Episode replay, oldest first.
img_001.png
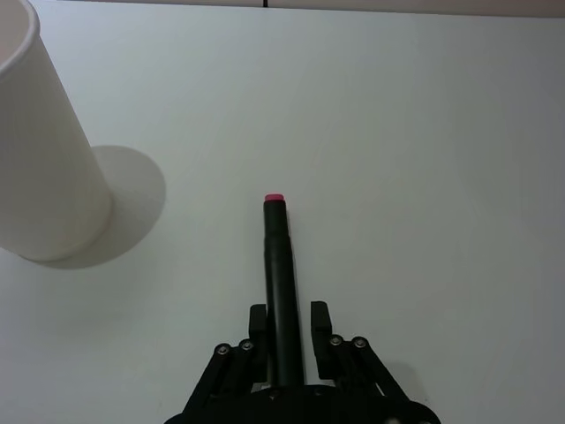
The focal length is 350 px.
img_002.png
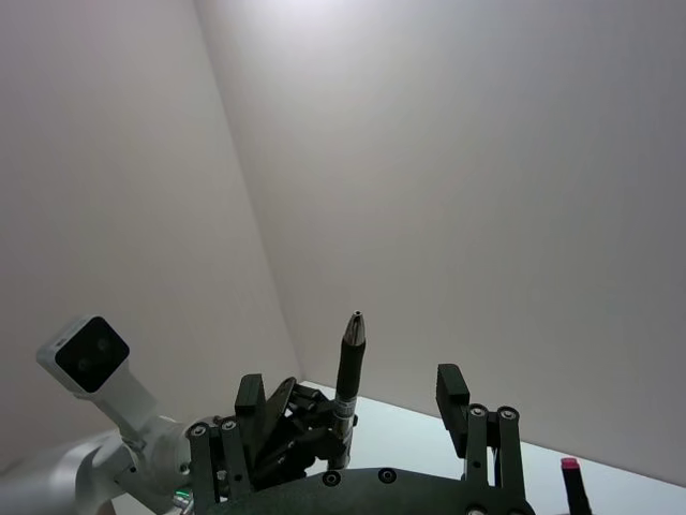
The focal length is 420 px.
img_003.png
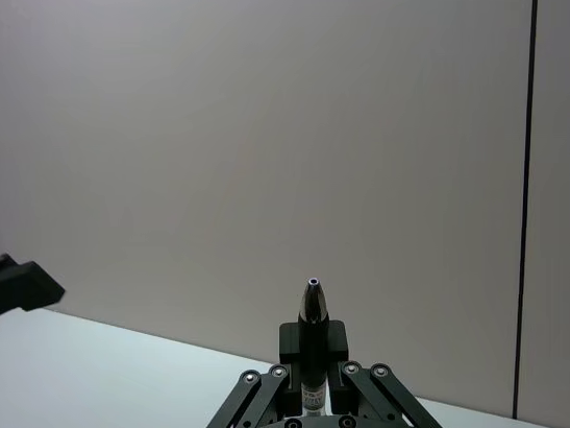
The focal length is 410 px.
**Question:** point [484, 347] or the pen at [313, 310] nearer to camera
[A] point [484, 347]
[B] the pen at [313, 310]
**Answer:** [B] the pen at [313, 310]

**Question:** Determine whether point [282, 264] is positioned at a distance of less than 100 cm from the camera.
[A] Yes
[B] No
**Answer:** [A] Yes

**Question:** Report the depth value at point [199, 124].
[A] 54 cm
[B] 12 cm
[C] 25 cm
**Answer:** [A] 54 cm

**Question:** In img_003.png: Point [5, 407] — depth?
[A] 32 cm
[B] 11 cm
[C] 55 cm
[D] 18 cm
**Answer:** [C] 55 cm

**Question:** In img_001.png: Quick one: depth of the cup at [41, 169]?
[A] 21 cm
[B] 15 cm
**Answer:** [B] 15 cm

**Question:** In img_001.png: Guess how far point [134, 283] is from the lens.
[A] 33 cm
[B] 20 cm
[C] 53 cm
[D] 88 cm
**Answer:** [B] 20 cm

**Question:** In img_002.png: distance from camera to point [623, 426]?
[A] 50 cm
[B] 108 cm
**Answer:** [A] 50 cm

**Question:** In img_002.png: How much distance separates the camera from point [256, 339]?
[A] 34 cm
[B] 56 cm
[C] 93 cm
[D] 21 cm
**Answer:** [C] 93 cm

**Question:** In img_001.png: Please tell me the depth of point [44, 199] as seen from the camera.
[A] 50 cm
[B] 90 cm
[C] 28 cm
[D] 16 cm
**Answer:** [D] 16 cm

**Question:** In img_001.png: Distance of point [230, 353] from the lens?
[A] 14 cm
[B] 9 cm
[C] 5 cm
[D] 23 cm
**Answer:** [A] 14 cm

